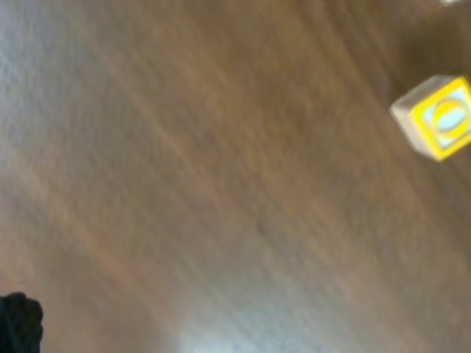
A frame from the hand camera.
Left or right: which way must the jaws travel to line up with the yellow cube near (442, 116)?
Right.
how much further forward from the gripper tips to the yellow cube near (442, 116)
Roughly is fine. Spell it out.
Thirteen centimetres.
